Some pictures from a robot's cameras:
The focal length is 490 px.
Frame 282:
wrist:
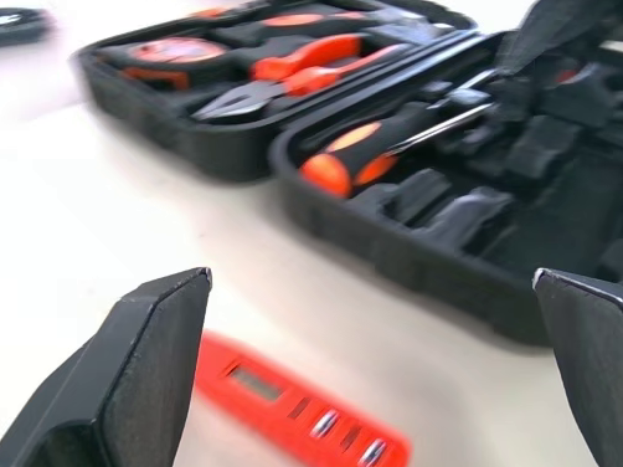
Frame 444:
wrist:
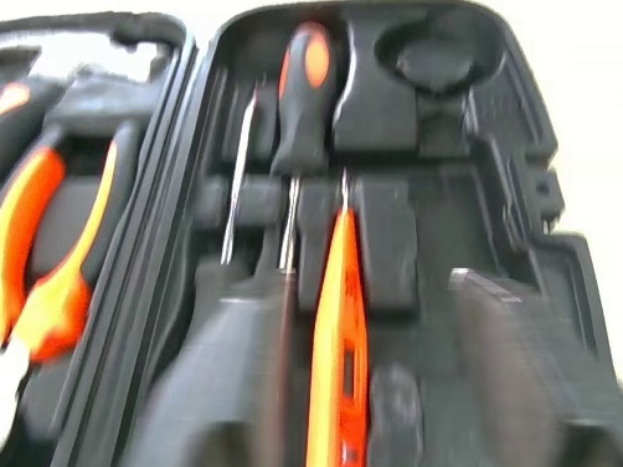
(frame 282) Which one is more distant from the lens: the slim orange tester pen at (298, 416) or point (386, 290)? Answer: Point (386, 290).
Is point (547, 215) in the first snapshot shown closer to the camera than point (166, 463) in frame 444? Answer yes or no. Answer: No.
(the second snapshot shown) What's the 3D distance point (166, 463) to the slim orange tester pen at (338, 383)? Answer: 7.8 centimeters.
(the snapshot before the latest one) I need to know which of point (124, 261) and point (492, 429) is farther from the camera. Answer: Point (124, 261).
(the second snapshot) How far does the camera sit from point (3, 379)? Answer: 15.0 centimeters.
